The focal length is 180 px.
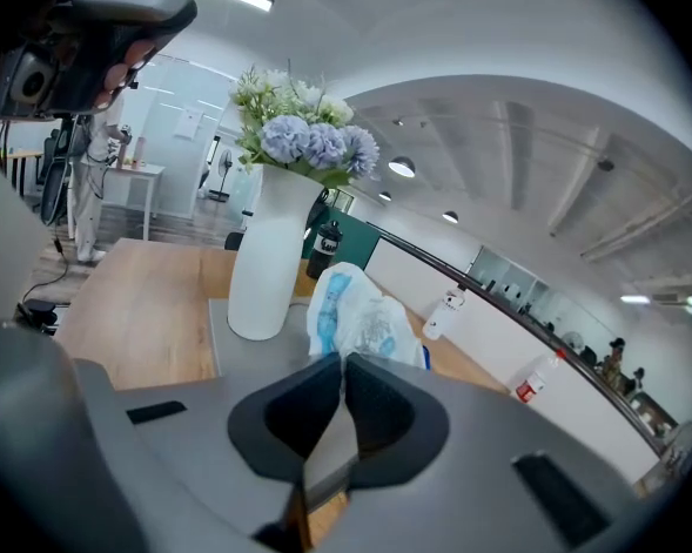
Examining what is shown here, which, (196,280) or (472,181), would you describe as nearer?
(196,280)

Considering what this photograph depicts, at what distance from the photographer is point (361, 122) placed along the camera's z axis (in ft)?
11.516

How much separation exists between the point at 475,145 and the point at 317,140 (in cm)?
459.1

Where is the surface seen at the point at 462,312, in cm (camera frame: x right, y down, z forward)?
(43.8, 14.1, 59.8)

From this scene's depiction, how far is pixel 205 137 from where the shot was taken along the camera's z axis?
174.3 cm

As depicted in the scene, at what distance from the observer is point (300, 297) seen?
1.305ft

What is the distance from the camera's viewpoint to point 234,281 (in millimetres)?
213

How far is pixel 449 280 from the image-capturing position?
64.4 centimetres

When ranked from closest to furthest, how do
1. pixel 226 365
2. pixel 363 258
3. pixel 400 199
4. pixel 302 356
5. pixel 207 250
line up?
pixel 226 365 → pixel 302 356 → pixel 207 250 → pixel 363 258 → pixel 400 199

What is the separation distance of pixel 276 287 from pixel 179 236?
2.539 m

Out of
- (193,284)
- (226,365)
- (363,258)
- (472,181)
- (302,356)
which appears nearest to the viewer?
(226,365)

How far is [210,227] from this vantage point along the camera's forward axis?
2.344 meters

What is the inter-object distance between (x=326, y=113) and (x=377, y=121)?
187.01 inches

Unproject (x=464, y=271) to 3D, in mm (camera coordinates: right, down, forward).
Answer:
(4110, -131, 5503)

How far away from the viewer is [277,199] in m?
0.177

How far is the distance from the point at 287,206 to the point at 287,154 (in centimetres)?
6.4

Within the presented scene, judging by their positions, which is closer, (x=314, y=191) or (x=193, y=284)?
(x=314, y=191)

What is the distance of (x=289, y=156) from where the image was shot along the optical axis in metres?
0.130

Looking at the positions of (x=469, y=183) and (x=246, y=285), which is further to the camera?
(x=469, y=183)

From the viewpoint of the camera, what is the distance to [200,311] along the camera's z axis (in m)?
0.273

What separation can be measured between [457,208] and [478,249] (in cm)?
157.0

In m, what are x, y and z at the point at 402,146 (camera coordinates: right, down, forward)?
(1.577, -3.580, 4.076)

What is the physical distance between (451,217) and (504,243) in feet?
6.645
